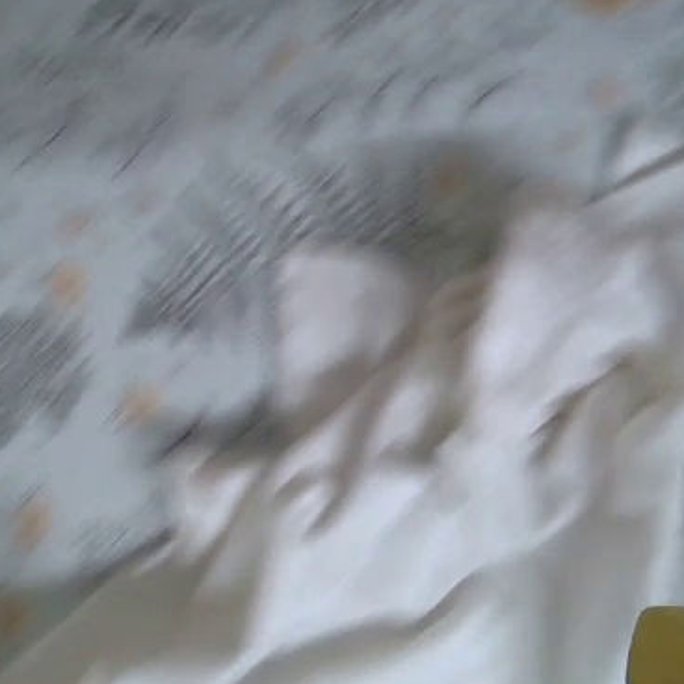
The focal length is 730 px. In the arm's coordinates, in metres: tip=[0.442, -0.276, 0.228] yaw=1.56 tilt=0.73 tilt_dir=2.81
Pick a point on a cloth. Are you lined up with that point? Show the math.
Cloth: pixel (378, 629)
Going straight down, the gripper lands at: (138, 586)
Gap right in the image ≈ 0.100 m
Gap up in the image ≈ -0.020 m
Image right, in the arm's axes = (cos(yaw), sin(yaw)) = (cos(1.56), sin(1.56)) = (0.011, 1.000)
Image up, in the arm's axes = (-sin(yaw), cos(yaw)) = (-1.000, 0.011)
Move = gap right × image right + gap up × image up = 0.100 × (0.011, 1.000) + (-0.020) × (-1.000, 0.011) = (0.021, 0.100) m
New position = tip + move = (0.442, -0.276) + (0.021, 0.100) = (0.463, -0.176) m
Distance to move = √(0.021² + 0.100²) = 0.102 m
Lined up (within 0.02 m)? 0.102 ≥ 0.02, so no
